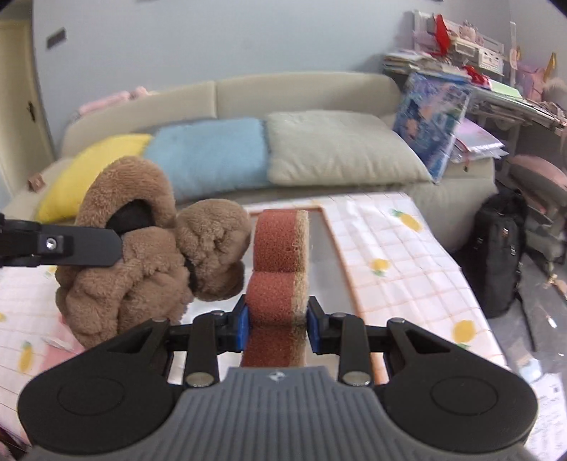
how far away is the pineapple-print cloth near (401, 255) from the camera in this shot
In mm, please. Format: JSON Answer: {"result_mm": 465}
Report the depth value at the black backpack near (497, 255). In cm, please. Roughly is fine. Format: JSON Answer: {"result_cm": 63}
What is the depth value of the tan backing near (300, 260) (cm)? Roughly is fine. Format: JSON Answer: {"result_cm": 13}
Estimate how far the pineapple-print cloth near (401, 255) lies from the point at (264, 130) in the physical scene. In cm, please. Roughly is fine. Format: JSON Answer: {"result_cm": 55}
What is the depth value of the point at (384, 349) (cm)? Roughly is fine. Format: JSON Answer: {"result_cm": 8}
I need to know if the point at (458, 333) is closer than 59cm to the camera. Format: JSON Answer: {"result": true}
